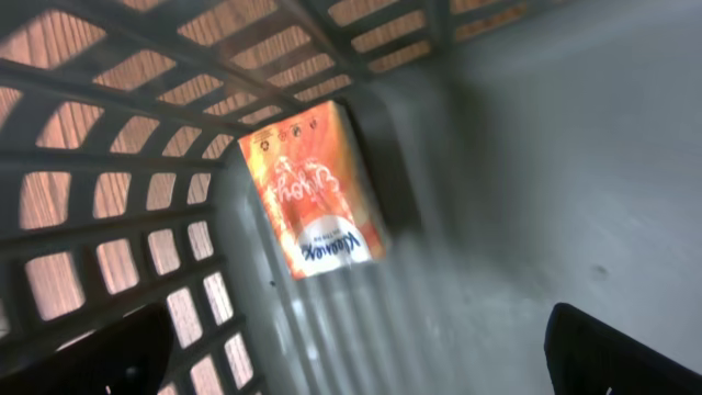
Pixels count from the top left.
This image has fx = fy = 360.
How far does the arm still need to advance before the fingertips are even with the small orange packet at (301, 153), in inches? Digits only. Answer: 3.4
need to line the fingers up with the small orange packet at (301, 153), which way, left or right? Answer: left
